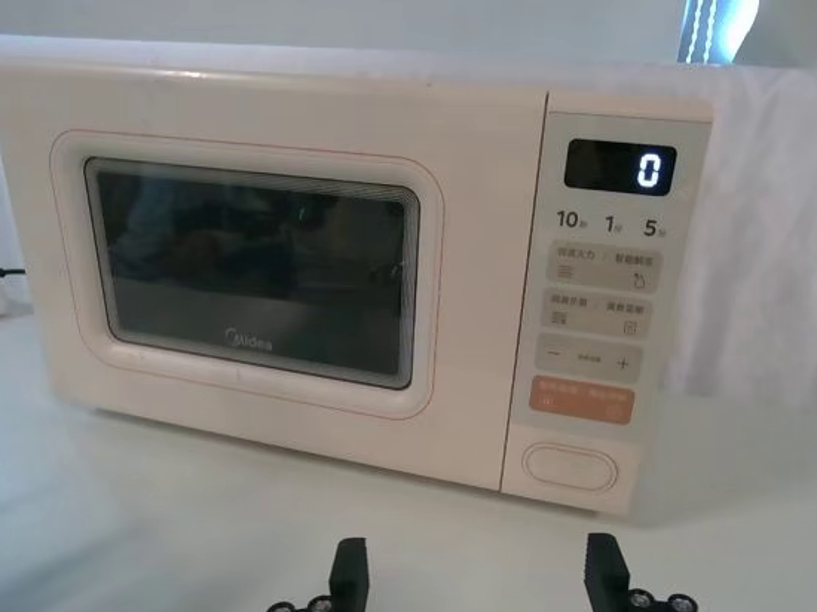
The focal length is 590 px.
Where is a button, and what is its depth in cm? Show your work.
Location: (554, 464)
Opposite edges: (523, 459), (617, 475)
Span in the image = sqrt((617 - 523)**2 + (475 - 459)**2) = 95 px
Real span ~ 5.7 cm
Depth = focal length * real span / span in the image = 590 * 5.7 / 95 = 35.4 cm
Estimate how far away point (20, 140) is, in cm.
36.8
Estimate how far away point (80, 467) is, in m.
0.390
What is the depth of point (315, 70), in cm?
31.6
